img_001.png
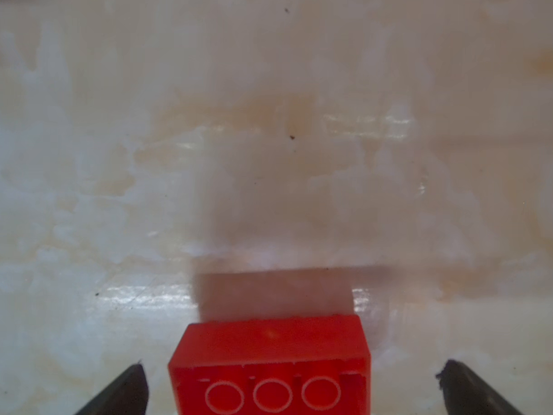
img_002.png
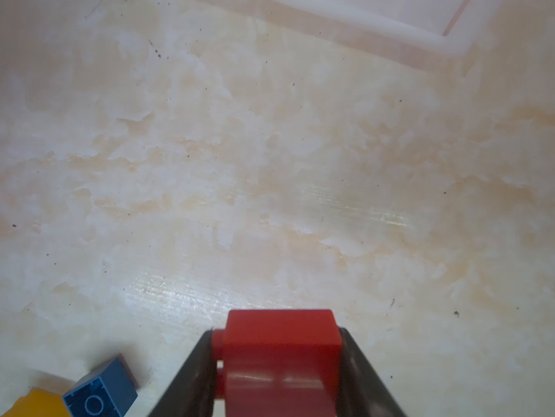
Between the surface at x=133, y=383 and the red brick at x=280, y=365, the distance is 0.180 m.
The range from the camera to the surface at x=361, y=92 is 0.177 m.
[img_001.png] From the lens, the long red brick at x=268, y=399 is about 0.105 m away.
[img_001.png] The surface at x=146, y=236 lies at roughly 0.113 m from the camera.
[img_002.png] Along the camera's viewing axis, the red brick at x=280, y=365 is 0.083 m out.
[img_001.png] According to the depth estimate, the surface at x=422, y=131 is 0.096 m from the camera.
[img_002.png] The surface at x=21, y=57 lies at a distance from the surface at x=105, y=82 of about 0.066 m.
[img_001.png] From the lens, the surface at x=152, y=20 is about 0.093 m away.
